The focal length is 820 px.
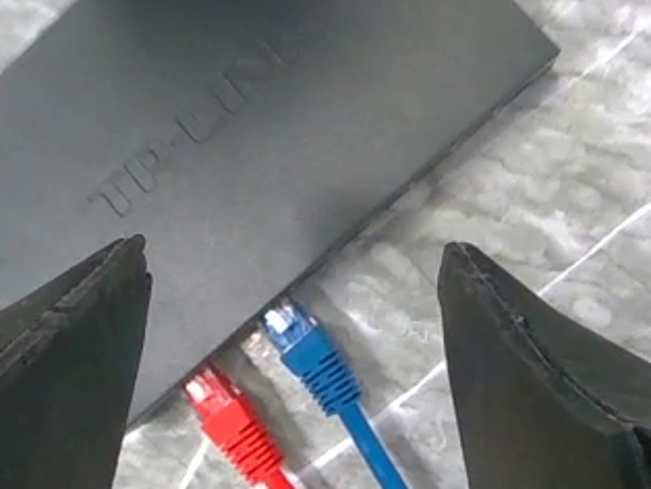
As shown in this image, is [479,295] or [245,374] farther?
[245,374]

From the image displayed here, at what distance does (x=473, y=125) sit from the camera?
0.203 metres

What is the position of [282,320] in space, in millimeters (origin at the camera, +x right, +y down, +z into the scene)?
(-11, 20, 222)

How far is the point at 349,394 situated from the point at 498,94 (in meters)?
0.090

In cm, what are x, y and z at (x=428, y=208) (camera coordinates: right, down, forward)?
(2.9, -1.1, 23.0)

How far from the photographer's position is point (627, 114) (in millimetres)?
219

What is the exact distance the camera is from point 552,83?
22.2 cm

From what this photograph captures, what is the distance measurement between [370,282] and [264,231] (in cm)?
3.8

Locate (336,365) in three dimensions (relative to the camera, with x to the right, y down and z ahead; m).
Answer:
(0.003, 0.032, 0.226)

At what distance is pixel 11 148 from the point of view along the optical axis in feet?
0.737

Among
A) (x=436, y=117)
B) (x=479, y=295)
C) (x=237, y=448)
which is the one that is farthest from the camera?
(x=237, y=448)

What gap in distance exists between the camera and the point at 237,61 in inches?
8.34

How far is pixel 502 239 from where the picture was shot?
0.227 m

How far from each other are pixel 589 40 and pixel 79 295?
16.3 centimetres

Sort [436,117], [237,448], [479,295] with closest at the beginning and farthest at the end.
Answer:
[479,295], [436,117], [237,448]

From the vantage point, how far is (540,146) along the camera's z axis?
0.224 meters

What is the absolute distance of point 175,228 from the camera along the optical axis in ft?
0.715

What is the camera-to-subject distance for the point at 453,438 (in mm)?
232

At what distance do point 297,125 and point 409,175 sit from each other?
3.2cm

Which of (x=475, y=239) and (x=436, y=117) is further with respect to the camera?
(x=475, y=239)

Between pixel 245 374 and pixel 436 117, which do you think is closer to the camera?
pixel 436 117

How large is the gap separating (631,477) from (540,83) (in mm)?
179

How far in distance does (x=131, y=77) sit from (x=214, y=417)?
0.311ft
